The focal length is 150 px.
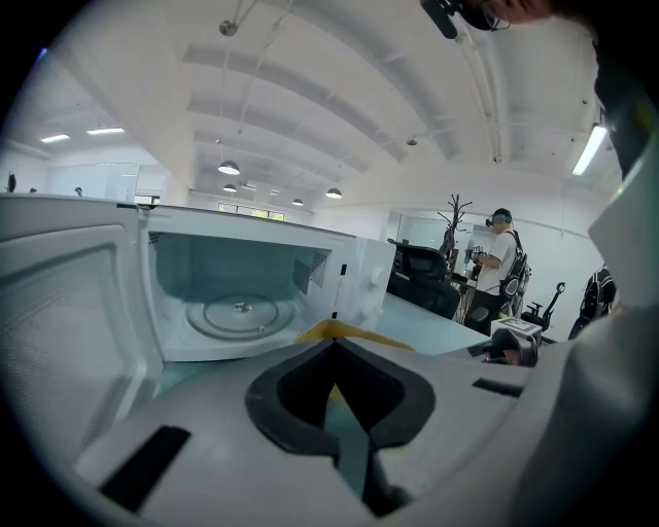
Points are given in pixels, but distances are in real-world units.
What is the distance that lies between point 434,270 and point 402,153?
15.676 feet

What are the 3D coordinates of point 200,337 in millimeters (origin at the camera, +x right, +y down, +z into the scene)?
(-234, 135, 214)

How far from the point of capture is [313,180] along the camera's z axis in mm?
6002

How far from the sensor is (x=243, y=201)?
6.00m

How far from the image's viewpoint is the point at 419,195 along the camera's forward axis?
3855mm

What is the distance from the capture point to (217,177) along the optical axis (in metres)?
4.82

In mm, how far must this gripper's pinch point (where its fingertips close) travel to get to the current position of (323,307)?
195

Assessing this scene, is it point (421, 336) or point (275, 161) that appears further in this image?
point (275, 161)

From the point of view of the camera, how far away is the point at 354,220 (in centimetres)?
573.3

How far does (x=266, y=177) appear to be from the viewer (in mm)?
5539

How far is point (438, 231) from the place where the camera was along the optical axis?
4.47m

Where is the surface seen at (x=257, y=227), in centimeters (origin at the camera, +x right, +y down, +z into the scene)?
(-10.2, -4.8, 20.3)

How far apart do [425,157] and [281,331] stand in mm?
5309

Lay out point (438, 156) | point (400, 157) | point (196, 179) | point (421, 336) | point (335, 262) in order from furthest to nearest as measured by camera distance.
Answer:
point (196, 179) > point (400, 157) > point (438, 156) > point (421, 336) > point (335, 262)

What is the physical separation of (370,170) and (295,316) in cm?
592.4

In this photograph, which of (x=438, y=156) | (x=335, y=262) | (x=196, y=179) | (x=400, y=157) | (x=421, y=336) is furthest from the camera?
(x=196, y=179)

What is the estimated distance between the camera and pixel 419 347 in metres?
0.38

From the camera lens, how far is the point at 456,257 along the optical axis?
3.12 m

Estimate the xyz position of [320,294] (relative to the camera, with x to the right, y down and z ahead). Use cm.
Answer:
(-2.1, 6.7, 30.9)

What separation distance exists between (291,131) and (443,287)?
4872 mm

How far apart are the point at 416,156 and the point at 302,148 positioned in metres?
3.44

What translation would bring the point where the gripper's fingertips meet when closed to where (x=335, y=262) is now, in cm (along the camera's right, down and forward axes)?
(0.0, -5.2, 18.0)

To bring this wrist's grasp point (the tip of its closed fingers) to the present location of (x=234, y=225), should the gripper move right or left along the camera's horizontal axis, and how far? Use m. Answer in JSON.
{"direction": "left", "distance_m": 0.136}

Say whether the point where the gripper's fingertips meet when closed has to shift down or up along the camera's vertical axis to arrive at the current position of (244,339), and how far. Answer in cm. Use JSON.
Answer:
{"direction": "down", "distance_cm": 8.9}

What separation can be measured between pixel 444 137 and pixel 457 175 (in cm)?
105.9

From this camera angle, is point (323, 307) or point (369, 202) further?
point (369, 202)
